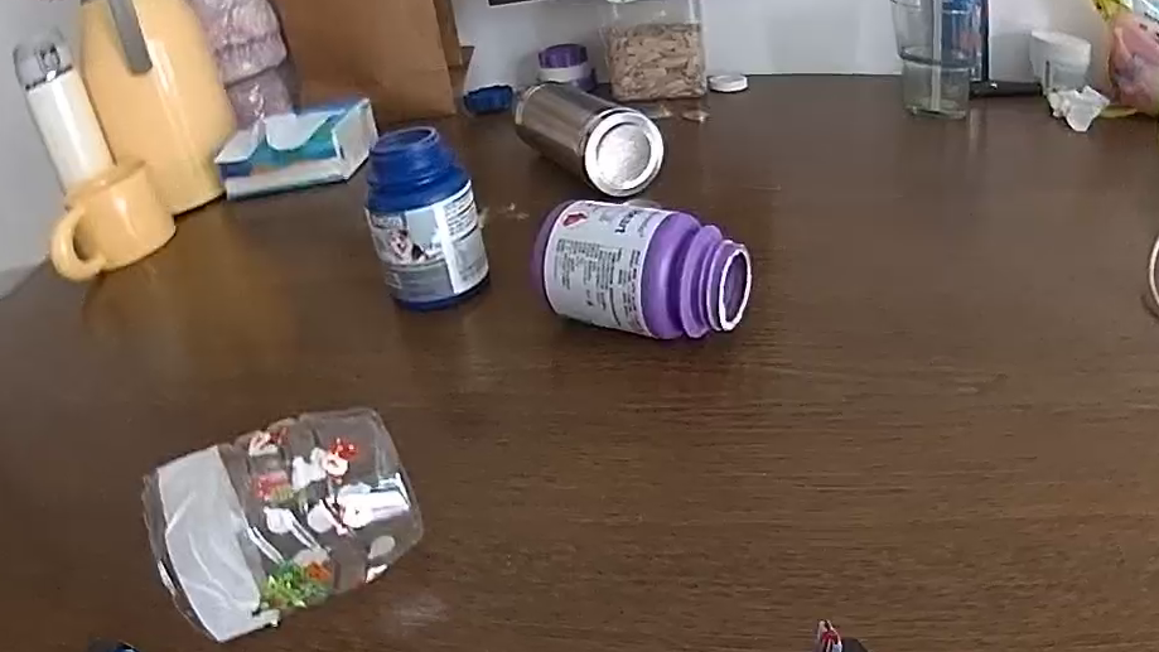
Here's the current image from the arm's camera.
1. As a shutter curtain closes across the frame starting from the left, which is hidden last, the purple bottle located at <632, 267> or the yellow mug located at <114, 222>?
the purple bottle
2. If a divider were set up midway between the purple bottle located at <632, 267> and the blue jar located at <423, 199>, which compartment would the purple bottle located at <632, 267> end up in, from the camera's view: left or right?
right
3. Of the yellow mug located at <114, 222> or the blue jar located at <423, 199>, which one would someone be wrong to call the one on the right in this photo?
the yellow mug
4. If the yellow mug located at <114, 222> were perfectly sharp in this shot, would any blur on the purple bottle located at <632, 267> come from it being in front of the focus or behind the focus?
in front of the focus
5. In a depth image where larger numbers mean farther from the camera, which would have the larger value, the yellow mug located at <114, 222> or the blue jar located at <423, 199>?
the yellow mug
